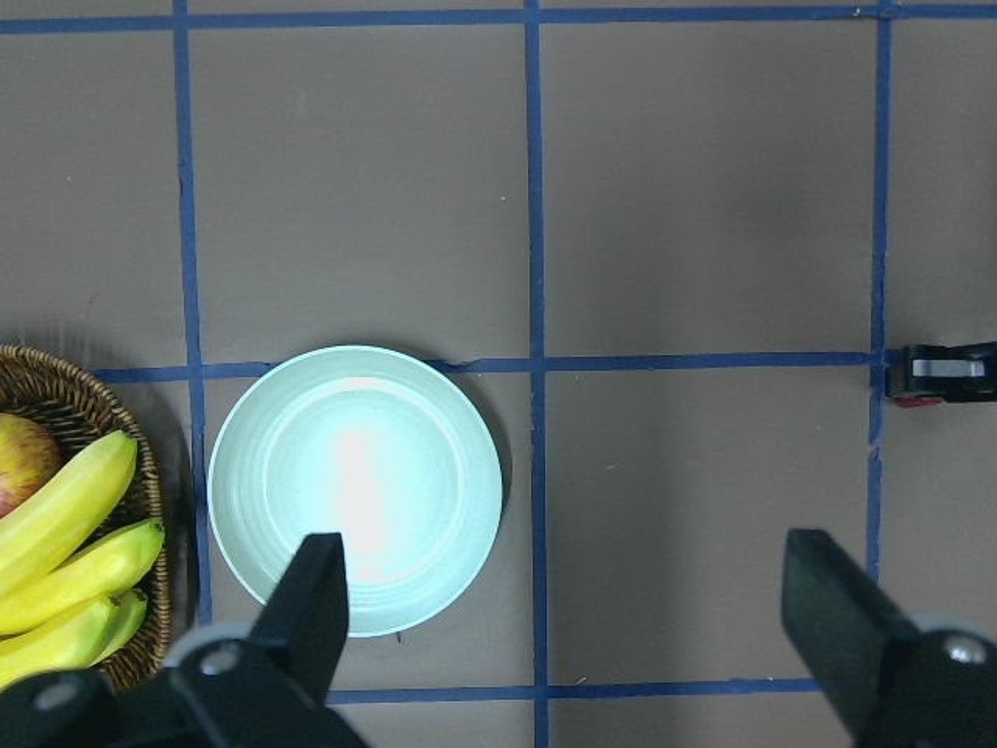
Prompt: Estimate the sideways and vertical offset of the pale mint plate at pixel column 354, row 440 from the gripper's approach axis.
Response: Left by 12.8cm, down by 8.1cm.

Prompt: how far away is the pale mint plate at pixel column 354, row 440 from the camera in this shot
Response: 50.7cm.

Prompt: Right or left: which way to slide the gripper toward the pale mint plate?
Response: Left.

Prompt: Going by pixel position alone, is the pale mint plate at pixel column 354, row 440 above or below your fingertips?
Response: Above.

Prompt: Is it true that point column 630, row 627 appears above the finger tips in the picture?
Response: No.

